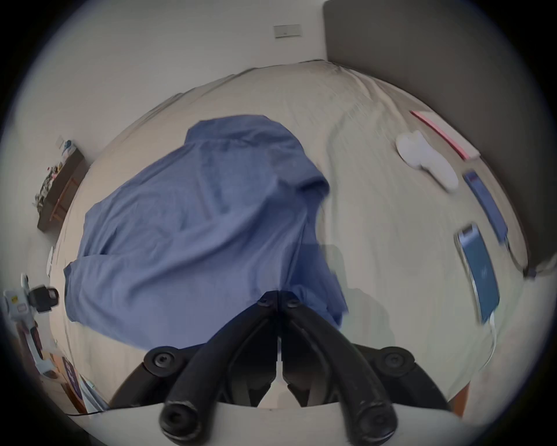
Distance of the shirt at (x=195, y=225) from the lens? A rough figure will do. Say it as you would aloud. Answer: one hundred ninety-five millimetres
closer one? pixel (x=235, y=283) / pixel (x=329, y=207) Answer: pixel (x=235, y=283)
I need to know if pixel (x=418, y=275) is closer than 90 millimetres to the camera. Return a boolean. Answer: false
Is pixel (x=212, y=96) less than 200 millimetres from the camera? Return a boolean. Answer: false
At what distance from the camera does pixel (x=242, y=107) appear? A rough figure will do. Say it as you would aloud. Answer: three hundred eighty-two millimetres
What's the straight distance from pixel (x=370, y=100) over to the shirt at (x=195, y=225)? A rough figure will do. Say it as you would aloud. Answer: five hundred thirty-five millimetres
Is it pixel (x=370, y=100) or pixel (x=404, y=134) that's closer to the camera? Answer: pixel (x=404, y=134)
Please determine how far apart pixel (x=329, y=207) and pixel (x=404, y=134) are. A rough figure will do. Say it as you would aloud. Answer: two hundred twenty-seven millimetres
